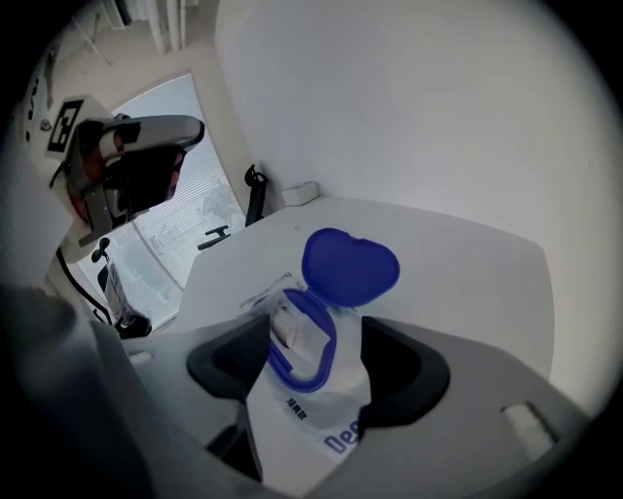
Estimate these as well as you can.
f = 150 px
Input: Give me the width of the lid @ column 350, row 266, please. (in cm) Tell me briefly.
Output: The lid @ column 350, row 266 measures 6.9 centimeters across.
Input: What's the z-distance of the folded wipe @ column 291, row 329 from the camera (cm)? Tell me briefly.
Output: The folded wipe @ column 291, row 329 sits 12.4 centimeters from the camera.
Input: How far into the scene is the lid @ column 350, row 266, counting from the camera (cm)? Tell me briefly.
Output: From the lens, the lid @ column 350, row 266 is about 14.1 centimeters away.
